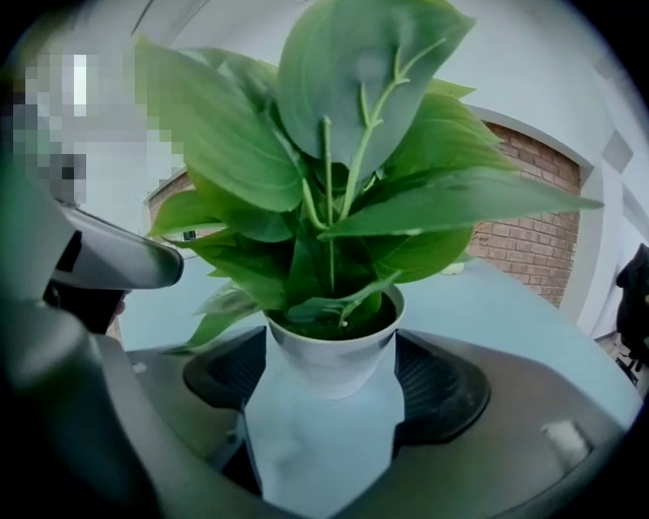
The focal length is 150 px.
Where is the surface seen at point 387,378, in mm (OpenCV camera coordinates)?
(60, 119, 120)

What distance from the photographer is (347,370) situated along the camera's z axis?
7.6cm

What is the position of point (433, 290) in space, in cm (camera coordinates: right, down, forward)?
(22.9, 7.2, 28.6)

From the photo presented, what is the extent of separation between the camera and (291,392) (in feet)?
0.364

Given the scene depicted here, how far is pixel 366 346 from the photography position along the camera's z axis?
6.7 centimetres

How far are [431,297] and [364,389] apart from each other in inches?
8.99

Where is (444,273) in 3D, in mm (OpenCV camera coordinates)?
(329, 45, 364)

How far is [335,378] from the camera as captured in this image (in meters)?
0.081

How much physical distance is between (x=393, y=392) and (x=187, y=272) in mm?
558

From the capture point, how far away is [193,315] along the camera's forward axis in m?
0.197

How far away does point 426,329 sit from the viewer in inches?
7.05

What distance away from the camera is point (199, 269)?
398 mm

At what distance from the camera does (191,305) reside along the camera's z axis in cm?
22.3

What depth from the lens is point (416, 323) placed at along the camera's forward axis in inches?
7.67

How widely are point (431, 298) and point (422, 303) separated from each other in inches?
1.31
